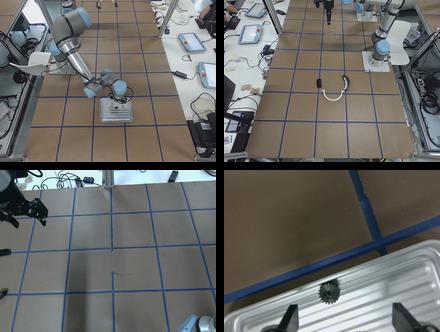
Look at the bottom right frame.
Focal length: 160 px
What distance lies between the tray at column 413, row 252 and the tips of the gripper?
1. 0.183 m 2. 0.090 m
2. 0.090 m
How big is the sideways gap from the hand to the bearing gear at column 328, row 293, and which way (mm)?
16 mm left
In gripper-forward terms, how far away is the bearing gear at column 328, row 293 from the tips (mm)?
6 mm
